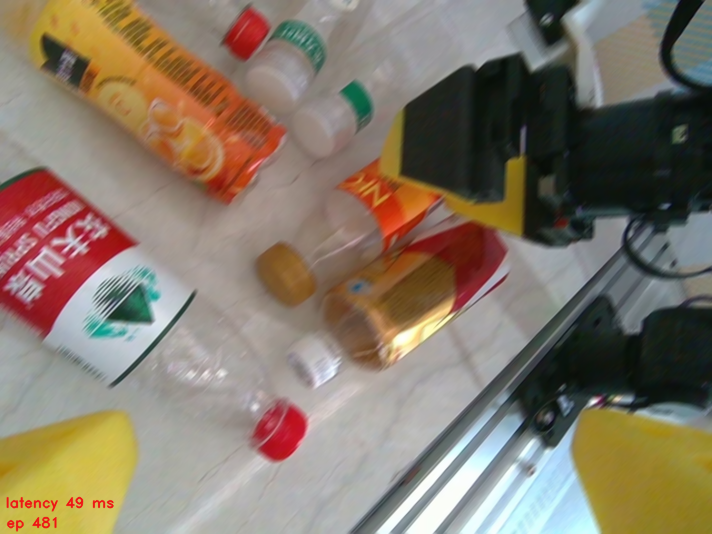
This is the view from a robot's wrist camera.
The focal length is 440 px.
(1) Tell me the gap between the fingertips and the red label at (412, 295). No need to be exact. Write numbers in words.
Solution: One hundred ninety-five millimetres
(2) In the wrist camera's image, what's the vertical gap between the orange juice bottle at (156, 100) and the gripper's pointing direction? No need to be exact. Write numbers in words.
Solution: Up by fifty-two millimetres
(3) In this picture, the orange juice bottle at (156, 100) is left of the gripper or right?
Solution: Left
